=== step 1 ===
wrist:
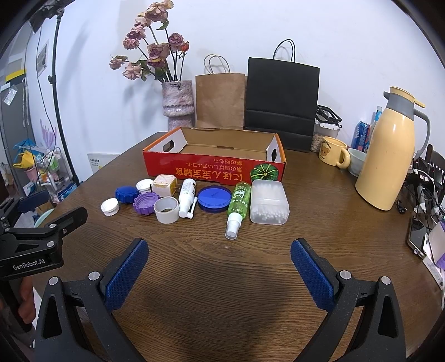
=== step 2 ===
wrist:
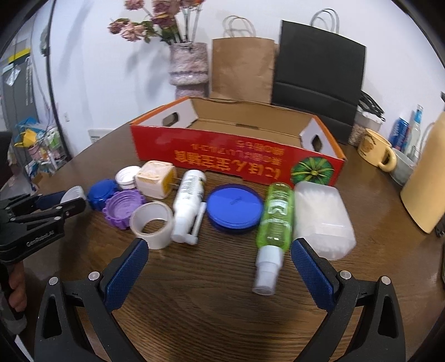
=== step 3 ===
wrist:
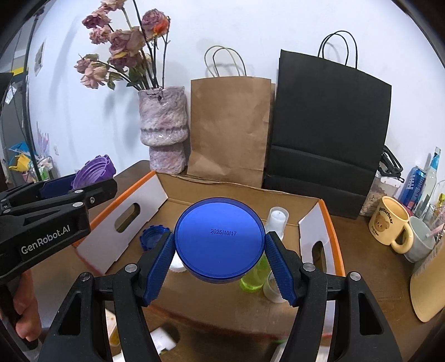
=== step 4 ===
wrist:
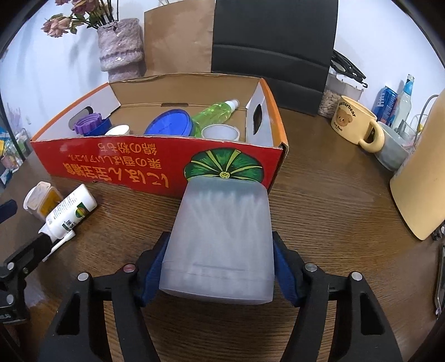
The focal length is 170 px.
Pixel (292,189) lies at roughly 0.174 m from the camera.
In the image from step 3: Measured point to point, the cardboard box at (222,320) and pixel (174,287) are 0.078 m apart.
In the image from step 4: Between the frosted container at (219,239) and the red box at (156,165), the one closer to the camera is the frosted container.
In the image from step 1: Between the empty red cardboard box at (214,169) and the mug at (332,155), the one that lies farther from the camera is the mug.
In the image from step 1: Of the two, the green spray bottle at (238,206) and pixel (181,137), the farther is pixel (181,137).
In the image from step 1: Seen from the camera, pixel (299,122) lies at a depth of 0.522 m.
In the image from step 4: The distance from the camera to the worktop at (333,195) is 0.172 m.
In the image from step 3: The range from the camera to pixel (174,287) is 0.195 m.
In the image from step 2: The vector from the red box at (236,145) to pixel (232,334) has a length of 0.205 m.
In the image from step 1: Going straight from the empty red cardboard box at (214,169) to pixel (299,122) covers 0.382 m.
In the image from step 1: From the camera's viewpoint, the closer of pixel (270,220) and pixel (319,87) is pixel (270,220).
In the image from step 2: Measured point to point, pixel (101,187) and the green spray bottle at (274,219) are 0.226 m apart.
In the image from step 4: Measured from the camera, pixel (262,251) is 0.089 m away.
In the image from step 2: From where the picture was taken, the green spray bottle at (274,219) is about 0.156 m away.
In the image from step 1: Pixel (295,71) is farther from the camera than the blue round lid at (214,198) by 0.112 m.
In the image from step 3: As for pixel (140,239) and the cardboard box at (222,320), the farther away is pixel (140,239).
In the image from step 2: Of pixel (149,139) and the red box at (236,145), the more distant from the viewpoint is pixel (149,139).
